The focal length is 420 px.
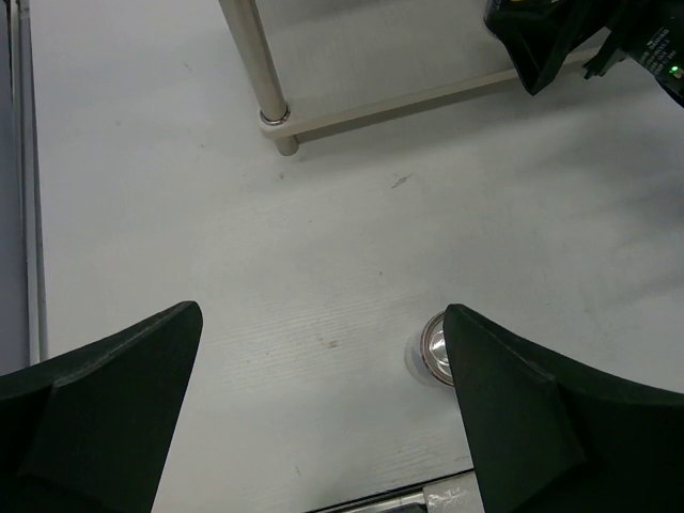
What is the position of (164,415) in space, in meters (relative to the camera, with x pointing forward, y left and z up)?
(0.120, 0.050, -0.044)

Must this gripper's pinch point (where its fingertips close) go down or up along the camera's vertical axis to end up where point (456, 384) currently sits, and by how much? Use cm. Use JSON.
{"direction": "down", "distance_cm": 2.2}

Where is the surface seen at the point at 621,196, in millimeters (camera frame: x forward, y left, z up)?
(421, -289, 68)

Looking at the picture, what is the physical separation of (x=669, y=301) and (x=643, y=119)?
199 millimetres

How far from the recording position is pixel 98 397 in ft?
0.289

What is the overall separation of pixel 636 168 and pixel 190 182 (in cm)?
47.5

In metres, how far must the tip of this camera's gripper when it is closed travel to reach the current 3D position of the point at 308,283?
0.276

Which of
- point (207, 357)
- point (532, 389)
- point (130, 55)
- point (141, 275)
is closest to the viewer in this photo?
point (532, 389)

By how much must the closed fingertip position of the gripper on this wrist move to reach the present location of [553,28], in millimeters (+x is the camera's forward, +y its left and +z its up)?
(136, -154, 179)

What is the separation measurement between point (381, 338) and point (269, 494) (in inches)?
6.82

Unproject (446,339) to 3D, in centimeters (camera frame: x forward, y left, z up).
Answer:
(14.8, -3.9, -2.7)

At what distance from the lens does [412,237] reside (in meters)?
0.428

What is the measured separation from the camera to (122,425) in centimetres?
9.7

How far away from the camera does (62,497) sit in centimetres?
7.8

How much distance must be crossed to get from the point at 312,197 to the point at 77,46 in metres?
0.379

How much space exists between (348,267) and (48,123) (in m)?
0.410

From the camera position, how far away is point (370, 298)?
16.33 inches

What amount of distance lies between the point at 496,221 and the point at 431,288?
97mm

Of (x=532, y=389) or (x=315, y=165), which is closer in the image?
(x=532, y=389)

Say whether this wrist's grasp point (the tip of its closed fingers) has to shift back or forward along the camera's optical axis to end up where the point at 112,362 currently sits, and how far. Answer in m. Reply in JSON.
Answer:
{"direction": "back", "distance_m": 0.056}

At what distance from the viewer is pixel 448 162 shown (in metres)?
0.447

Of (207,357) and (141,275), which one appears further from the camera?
(141,275)

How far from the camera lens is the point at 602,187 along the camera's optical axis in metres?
0.425

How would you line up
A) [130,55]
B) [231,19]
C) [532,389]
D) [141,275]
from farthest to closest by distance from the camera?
1. [130,55]
2. [141,275]
3. [231,19]
4. [532,389]

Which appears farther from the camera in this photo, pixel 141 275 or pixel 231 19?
pixel 141 275

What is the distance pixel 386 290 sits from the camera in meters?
0.416

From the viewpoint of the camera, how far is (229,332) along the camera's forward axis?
0.417 m
